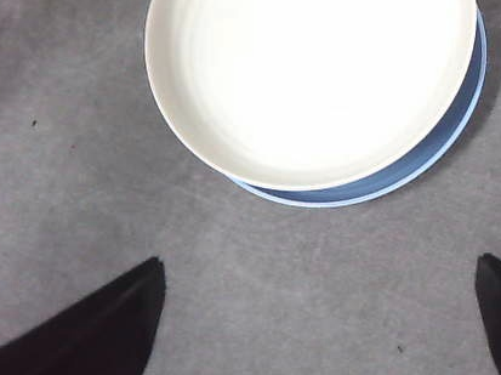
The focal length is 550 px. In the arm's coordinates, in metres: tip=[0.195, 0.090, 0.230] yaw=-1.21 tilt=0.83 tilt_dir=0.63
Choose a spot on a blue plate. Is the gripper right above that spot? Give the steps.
Blue plate: at (456, 114)
Going straight down, the gripper lands at: (420, 345)
Gap right in the image ~ 0.032 m
Gap up in the image ~ 0.128 m
Image right, in the arm's axes = (cos(yaw), sin(yaw)) = (cos(-1.21), sin(-1.21)) = (0.353, -0.936)
Image up, in the arm's axes = (-sin(yaw), cos(yaw)) = (0.936, 0.353)
Move = gap right * image right + gap up * image up = 0.032 * (0.353, -0.936) + 0.128 * (0.936, 0.353) = (0.131, 0.015) m
New position = tip + move = (0.195, 0.090) + (0.131, 0.015) = (0.326, 0.105) m
Length of the move = sqrt(0.131**2 + 0.015**2) = 0.132 m
Lined up (within 0.02 m)? 0.132 >= 0.02, so no
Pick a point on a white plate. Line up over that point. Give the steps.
White plate: at (312, 23)
Going straight down, the gripper lands at: (420, 345)
Gap right in the image ~ -0.055 m
Gap up in the image ~ 0.200 m
Image right, in the arm's axes = (cos(yaw), sin(yaw)) = (cos(-1.21), sin(-1.21)) = (0.353, -0.936)
Image up, in the arm's axes = (-sin(yaw), cos(yaw)) = (0.936, 0.353)
Move = gap right * image right + gap up * image up = -0.055 * (0.353, -0.936) + 0.200 * (0.936, 0.353) = (0.168, 0.122) m
New position = tip + move = (0.195, 0.090) + (0.168, 0.122) = (0.363, 0.212) m
Length of the move = sqrt(0.168**2 + 0.122**2) = 0.208 m
Lined up before moving (within 0.02 m)? 0.208 >= 0.02, so no
